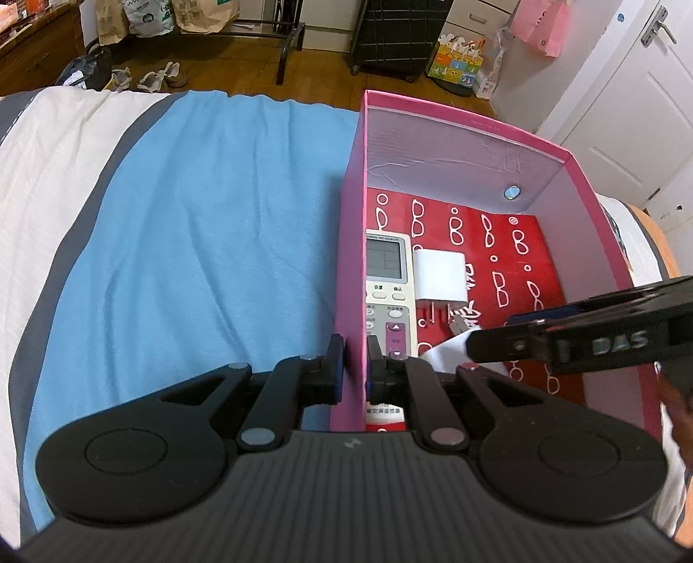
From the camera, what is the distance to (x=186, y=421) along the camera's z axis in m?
0.059

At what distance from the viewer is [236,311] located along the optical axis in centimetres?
21.4

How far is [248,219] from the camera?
254mm

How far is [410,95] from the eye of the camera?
125.6 centimetres

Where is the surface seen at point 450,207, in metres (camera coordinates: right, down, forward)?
(0.090, -0.054, 0.279)

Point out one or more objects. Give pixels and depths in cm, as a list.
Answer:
- white charger (439, 277): 22.9 cm
- white remote control (387, 282): 22.1 cm
- black suitcase (403, 35): 108.9 cm
- pink box (596, 216): 20.7 cm

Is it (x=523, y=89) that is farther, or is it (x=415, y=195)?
(x=523, y=89)

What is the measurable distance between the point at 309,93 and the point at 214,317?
112.7cm

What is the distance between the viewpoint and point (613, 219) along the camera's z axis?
0.397 m

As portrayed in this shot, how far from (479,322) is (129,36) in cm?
166.1

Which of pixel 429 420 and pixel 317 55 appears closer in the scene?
pixel 429 420

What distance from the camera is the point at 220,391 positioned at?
0.075m

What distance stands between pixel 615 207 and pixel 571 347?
0.533m

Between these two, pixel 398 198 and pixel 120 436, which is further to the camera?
pixel 398 198

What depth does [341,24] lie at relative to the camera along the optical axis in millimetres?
1182

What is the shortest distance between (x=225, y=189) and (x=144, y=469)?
25.7 centimetres

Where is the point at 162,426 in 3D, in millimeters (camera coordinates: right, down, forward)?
(-41, 35, 55)

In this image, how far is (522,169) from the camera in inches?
10.19
